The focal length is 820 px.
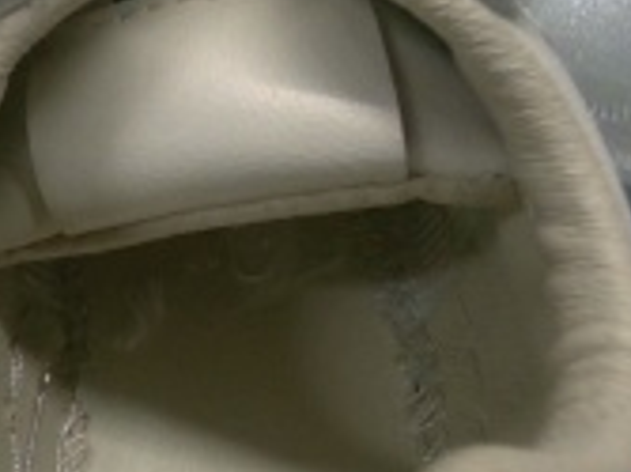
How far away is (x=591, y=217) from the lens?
7.5cm

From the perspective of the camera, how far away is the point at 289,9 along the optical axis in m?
0.077

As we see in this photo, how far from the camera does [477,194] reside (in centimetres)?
8.1

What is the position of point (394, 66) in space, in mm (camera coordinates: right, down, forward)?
(7, -16, 78)

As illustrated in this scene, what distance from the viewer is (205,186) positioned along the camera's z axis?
0.073 m

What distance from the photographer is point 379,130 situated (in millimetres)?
75

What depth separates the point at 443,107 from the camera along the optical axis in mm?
78

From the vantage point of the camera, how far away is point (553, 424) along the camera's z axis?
0.072 meters

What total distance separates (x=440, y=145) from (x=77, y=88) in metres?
0.034

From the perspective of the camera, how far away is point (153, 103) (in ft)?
0.242

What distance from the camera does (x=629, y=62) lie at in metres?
0.208

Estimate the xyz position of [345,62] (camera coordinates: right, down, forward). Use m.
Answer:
(0.002, -0.016, 0.076)

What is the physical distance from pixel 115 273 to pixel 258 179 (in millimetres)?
27

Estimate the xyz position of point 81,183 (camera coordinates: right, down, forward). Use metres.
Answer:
(-0.021, -0.005, 0.073)
